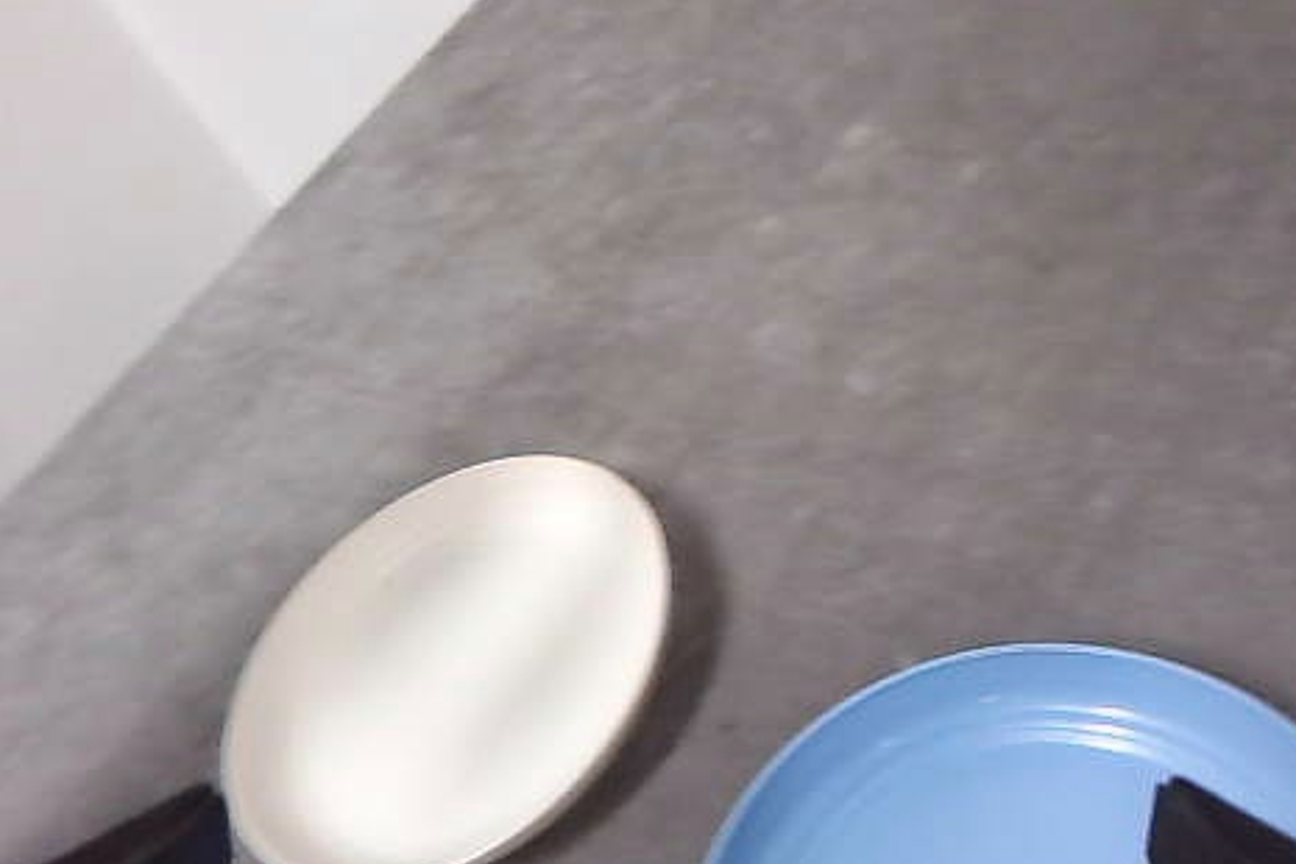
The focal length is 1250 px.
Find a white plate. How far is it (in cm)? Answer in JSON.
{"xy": [452, 670], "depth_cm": 52.0}
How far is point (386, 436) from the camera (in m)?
0.650
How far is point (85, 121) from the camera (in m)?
1.192
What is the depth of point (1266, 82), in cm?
54.2
